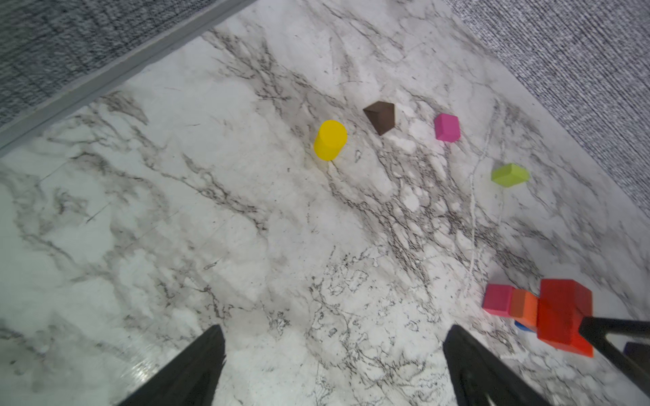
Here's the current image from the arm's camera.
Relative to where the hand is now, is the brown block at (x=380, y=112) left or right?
right
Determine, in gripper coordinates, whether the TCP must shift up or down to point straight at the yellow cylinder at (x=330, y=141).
up
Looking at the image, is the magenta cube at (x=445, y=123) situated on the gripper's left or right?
right
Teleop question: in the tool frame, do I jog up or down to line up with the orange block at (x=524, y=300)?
down
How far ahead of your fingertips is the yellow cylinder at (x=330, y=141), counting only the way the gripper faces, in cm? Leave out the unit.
17
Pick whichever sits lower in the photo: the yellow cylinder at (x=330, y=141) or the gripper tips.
the gripper tips
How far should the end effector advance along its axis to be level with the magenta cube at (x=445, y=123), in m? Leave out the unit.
0.26
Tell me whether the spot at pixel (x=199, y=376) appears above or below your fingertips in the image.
below
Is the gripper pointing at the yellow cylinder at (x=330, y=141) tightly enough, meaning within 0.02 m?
no
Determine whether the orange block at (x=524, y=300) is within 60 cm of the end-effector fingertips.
yes
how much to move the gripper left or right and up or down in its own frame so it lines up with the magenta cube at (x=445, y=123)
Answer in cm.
right: 15 and up: 5
